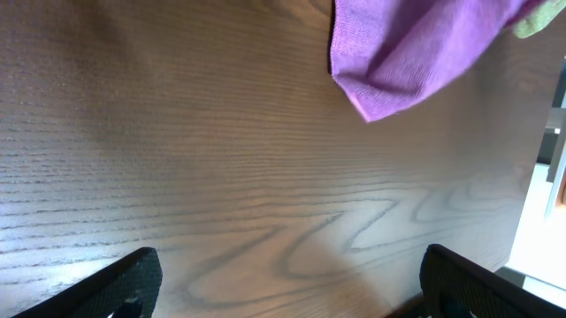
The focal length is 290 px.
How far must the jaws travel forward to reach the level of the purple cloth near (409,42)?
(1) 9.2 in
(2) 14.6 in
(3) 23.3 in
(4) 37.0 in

1

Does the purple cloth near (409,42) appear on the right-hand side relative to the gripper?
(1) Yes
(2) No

1

